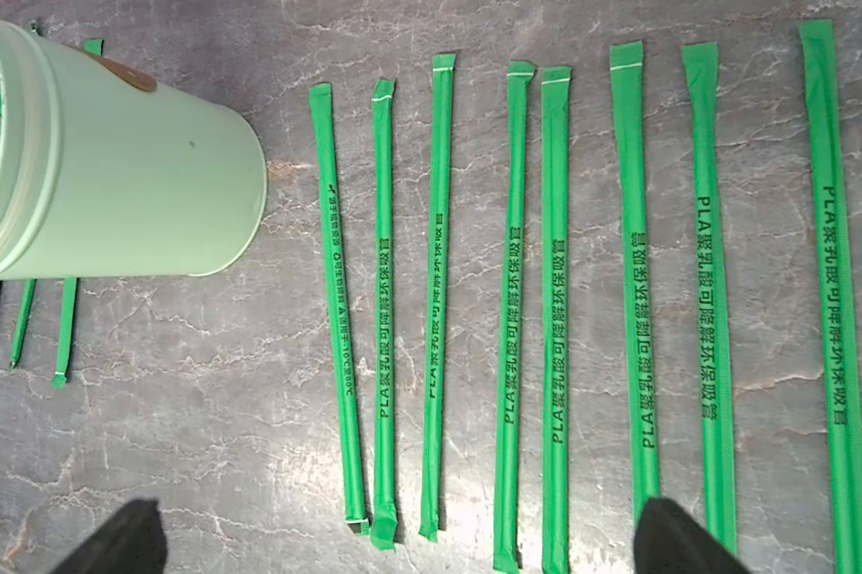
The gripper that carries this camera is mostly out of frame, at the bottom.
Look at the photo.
Input: Do we move right or left to line up with the storage container @ column 128, row 172?
[A] right
[B] left
Output: [B] left
Input: What forward advance puts the fingertips level with the storage container @ column 128, row 172?
[A] 10.8 cm
[B] 4.4 cm
[C] 6.9 cm
[D] 17.0 cm
Output: [D] 17.0 cm
